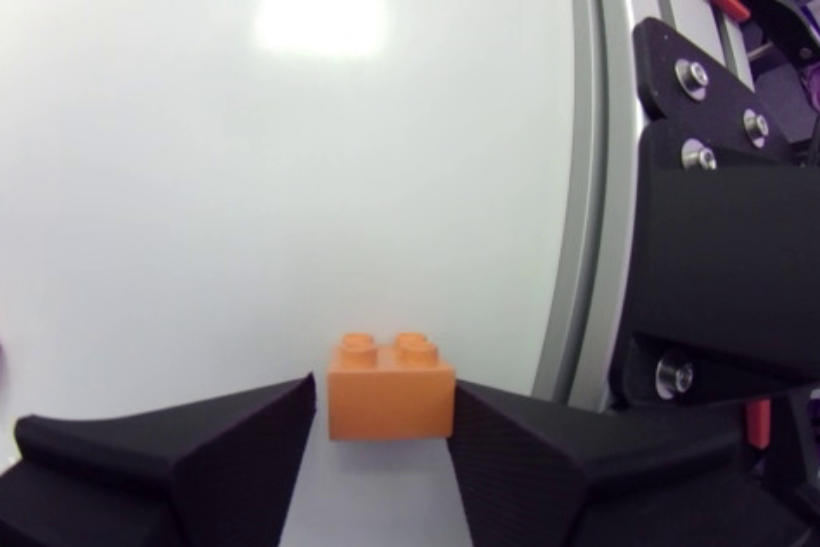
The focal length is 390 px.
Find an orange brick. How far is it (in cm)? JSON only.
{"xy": [390, 385], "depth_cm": 9.0}
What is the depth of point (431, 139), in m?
0.122
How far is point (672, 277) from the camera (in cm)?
7.3
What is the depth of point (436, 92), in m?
0.121
